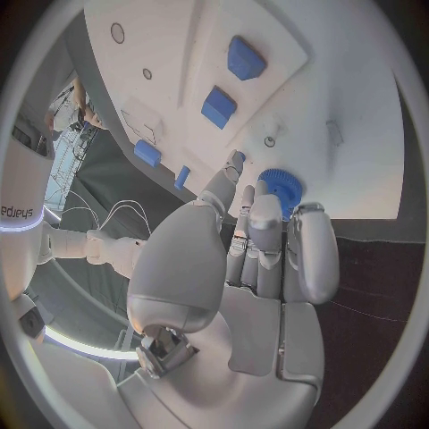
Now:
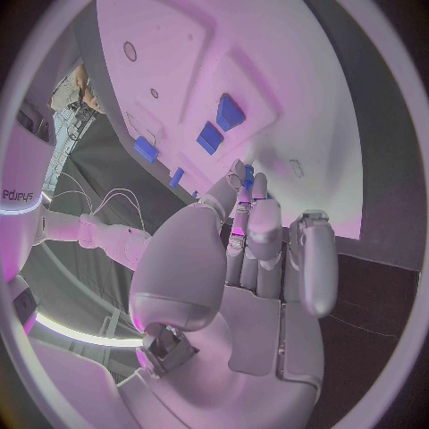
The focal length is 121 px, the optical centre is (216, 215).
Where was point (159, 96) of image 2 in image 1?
[153, 76]
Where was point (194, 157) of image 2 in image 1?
[200, 149]
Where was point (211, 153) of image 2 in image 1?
[222, 126]
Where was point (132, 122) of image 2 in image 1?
[128, 121]
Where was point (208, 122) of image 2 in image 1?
[215, 87]
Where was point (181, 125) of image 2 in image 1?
[182, 107]
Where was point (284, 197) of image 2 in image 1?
[316, 177]
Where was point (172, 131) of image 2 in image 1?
[172, 120]
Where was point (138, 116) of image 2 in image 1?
[133, 111]
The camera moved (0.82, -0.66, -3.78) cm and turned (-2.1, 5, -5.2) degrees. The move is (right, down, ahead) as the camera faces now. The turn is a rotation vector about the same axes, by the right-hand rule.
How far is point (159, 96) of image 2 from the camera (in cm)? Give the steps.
Same point in image 1: (153, 76)
Lens distortion: too large to triangulate
Estimated depth ≈ 10.8 cm
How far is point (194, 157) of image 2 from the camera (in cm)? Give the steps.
Same point in image 1: (200, 149)
Lens distortion: too large to triangulate
Estimated depth ≈ 20.1 cm
